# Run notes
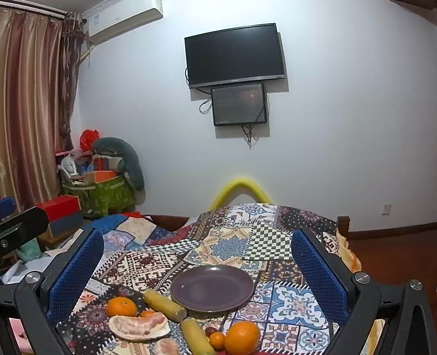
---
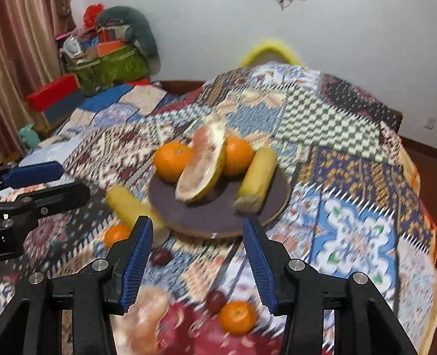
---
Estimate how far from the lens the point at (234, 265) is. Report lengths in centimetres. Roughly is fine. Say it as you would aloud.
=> twenty-two centimetres
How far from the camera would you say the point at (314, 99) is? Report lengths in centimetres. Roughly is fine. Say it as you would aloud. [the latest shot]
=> forty-six centimetres
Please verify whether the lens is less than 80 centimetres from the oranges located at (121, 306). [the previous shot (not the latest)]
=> yes
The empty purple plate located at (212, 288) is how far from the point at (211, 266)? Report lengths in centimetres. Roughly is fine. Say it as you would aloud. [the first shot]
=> nine centimetres
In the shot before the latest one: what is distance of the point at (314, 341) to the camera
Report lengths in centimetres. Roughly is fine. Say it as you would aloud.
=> thirty centimetres
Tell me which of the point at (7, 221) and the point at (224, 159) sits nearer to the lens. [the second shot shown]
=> the point at (7, 221)
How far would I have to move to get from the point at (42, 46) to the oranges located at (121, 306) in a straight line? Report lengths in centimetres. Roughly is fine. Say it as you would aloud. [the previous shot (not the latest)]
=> two hundred thirty-eight centimetres
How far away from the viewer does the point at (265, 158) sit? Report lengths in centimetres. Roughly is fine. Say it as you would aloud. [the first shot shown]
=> one hundred sixty-five centimetres
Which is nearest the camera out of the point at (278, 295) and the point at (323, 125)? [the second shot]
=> the point at (278, 295)
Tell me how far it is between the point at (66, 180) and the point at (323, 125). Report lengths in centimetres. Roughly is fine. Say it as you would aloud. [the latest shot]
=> fifty-three centimetres
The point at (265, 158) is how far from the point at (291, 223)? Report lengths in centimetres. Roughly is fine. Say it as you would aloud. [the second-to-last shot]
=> ninety centimetres
